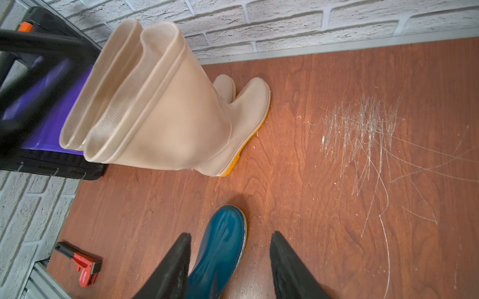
Operator: If the picture were flipped upside down, would the outer teal boot at (223, 242) be above the beige boot at (167, 125)?
A) yes
B) no
Robot: A
Operator: If both were identical tools, which would look larger to this wrist camera, the outer teal boot at (223, 242) or the beige boot at (167, 125)?
A) the outer teal boot
B) the beige boot
Robot: B
Operator: Sorting items by how far they are from the camera, farthest first, does the outer teal boot at (223, 242) come after the beige boot at (167, 125)?
A) yes
B) no
Robot: B
Operator: Of the two sideways gaps around the beige boot at (167, 125), is the gap to the left border the larger one?
A) no
B) yes
Robot: A
